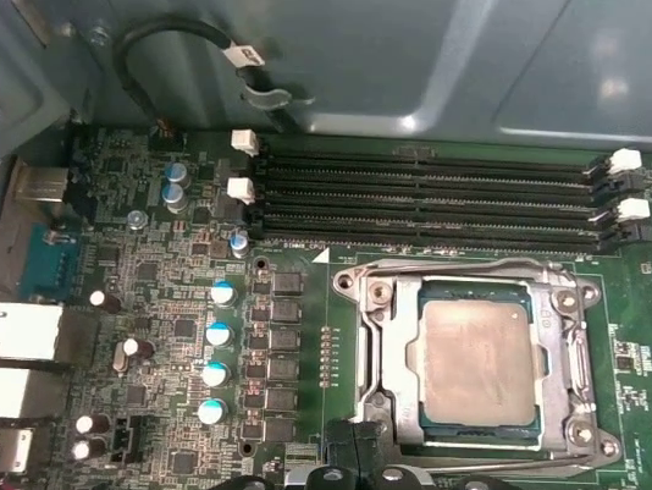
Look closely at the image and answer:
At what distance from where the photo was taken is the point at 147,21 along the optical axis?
0.148m

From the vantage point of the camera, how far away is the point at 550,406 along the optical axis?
6.53 inches

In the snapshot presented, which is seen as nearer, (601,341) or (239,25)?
(239,25)

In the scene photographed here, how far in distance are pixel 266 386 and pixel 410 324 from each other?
55 mm

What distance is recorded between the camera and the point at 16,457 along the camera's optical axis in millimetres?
146

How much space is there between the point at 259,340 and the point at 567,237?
12.5 cm

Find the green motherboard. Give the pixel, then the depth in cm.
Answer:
[177, 313], 17.7 cm

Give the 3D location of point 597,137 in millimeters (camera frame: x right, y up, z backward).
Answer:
(112, 44, -200)

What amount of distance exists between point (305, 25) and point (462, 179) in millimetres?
87

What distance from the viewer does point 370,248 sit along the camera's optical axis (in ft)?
0.616

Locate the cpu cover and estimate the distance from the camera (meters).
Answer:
(563, 352), 0.172 meters

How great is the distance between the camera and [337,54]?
0.545 ft

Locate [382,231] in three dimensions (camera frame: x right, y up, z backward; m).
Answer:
(0.022, 0.005, -0.190)

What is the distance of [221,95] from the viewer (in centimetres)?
18.4

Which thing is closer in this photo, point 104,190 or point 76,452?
point 76,452

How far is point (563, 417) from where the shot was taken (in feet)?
0.541

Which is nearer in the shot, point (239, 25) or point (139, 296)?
point (239, 25)

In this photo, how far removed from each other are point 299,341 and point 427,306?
48mm

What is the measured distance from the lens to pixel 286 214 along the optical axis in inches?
7.51
